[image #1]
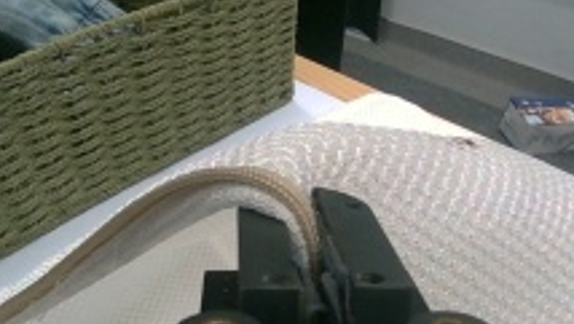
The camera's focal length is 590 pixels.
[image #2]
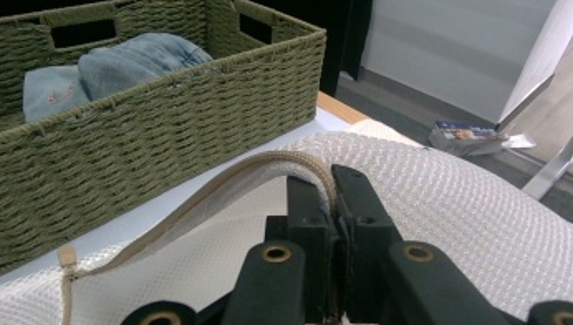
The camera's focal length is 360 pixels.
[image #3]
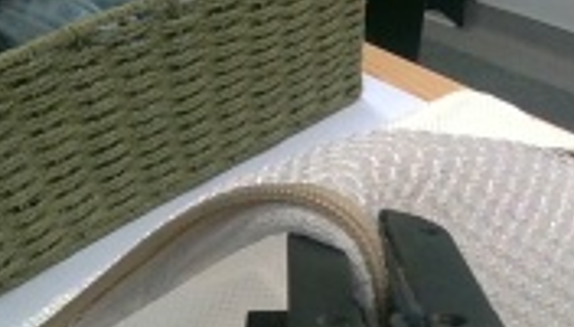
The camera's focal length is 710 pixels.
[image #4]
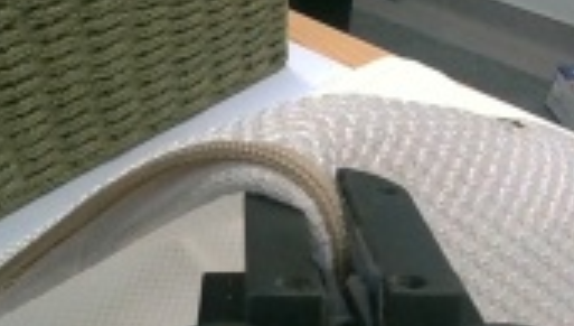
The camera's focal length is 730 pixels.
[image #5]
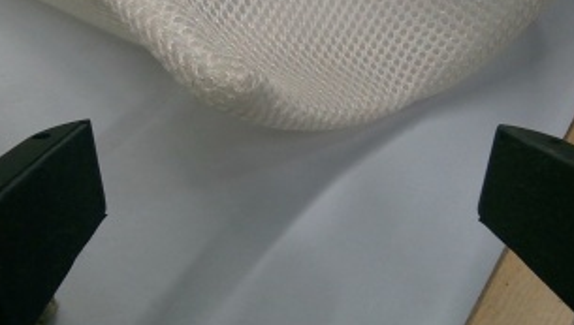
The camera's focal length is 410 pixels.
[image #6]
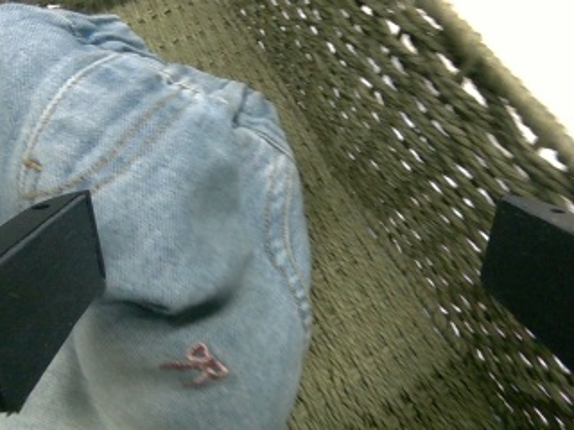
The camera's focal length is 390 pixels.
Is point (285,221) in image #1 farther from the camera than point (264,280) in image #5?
no
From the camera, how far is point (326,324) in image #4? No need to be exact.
approx. 0.08 meters
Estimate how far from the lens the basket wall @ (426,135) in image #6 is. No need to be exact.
approx. 0.16 meters
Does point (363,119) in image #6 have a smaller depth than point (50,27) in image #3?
yes
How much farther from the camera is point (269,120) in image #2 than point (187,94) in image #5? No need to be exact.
0.25 meters
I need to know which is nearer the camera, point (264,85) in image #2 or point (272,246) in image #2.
point (272,246) in image #2
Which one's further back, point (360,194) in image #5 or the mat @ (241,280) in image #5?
point (360,194) in image #5
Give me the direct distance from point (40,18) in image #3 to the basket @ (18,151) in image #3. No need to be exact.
approx. 0.11 meters
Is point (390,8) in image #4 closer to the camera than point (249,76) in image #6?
no
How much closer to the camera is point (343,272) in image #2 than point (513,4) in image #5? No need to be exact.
0.08 meters
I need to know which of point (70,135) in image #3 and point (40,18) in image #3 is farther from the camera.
point (40,18) in image #3
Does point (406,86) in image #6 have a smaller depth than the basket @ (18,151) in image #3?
yes
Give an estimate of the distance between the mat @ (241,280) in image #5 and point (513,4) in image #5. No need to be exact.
approx. 0.15 meters
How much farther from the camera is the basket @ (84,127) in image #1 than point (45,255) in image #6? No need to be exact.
0.29 meters
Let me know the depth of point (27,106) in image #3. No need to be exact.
approx. 0.33 meters
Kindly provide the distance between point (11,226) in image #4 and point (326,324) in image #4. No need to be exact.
approx. 0.33 meters
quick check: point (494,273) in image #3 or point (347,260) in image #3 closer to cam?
point (347,260) in image #3
